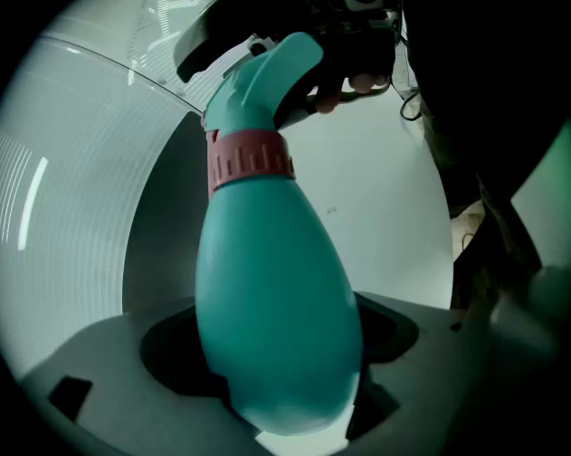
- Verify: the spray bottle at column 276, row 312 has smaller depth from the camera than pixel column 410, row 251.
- yes
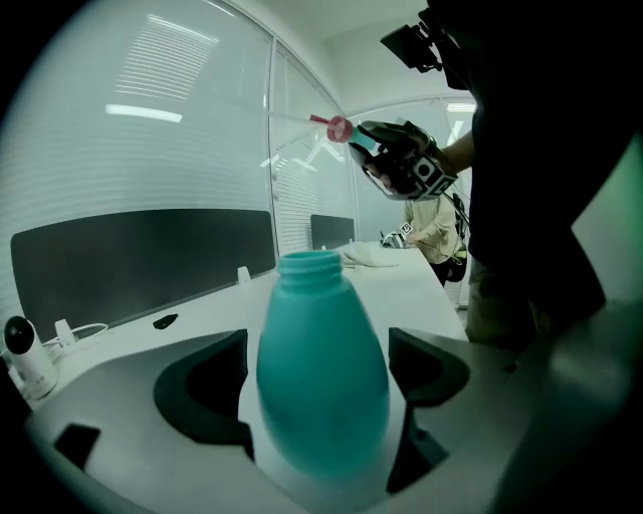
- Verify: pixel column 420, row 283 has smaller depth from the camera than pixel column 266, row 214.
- yes
